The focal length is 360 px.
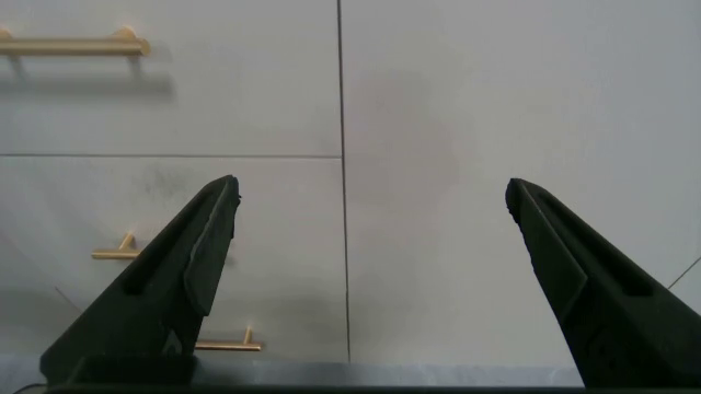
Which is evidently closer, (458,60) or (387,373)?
(458,60)

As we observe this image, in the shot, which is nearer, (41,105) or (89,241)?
(41,105)

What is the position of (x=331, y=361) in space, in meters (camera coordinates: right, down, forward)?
(-0.034, 0.321, 0.694)

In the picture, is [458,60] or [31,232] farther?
[31,232]

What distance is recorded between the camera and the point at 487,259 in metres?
0.459

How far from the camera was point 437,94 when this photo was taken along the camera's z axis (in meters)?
0.293

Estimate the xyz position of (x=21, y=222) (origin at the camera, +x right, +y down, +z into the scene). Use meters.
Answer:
(-0.366, 0.030, 0.400)

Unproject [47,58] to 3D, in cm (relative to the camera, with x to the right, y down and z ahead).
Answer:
(-22.6, -10.4, 26.8)

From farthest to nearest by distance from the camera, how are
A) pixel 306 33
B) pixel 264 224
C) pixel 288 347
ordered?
pixel 288 347 → pixel 264 224 → pixel 306 33

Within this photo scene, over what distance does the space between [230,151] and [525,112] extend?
263 millimetres

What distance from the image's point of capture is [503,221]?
405 mm

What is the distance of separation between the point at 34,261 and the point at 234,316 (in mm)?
268

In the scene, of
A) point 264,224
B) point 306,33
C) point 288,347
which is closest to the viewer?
point 306,33

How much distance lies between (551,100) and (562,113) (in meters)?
0.019

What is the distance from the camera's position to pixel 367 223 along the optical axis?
0.407m

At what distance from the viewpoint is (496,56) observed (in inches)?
10.62

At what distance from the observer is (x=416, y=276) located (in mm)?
487

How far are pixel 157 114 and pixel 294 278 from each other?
0.271 meters

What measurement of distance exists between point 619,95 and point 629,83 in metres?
0.011

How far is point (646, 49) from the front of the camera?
26.7 centimetres

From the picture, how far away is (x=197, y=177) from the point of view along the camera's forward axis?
35.5 centimetres

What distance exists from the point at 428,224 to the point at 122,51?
324 millimetres

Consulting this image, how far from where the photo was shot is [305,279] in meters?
0.487
